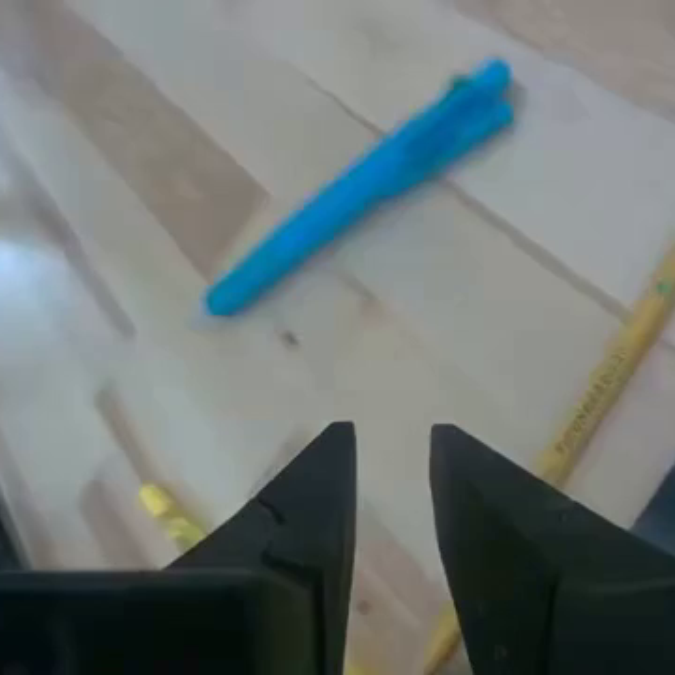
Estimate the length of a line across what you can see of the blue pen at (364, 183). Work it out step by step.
True size ≈ 13.2 cm
Edge pixels: (207, 294), (508, 83)
Apparent size = √((508 - 207)² + (294 - 83)²) = 368 px
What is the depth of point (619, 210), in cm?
16.3
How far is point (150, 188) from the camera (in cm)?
28.9
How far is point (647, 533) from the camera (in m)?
0.150
